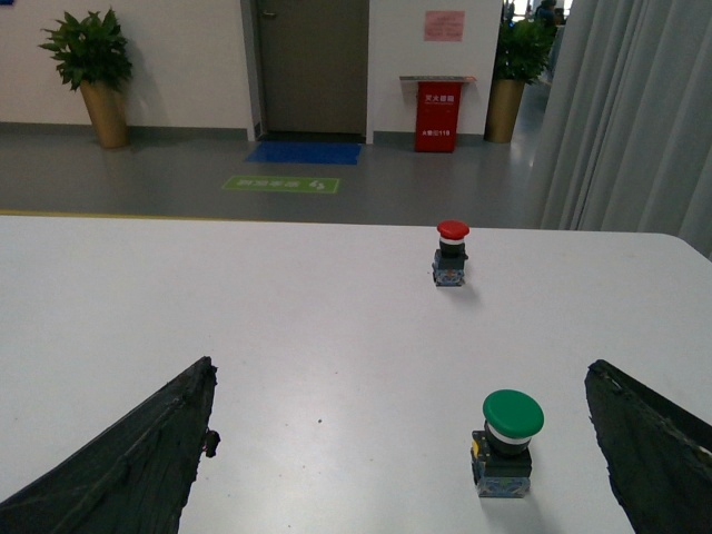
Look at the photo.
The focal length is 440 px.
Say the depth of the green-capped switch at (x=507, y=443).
Approx. 0.268 m
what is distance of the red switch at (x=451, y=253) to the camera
Approx. 0.520 m
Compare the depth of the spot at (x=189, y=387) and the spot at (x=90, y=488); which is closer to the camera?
The spot at (x=90, y=488)
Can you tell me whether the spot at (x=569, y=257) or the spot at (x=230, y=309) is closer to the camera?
The spot at (x=230, y=309)
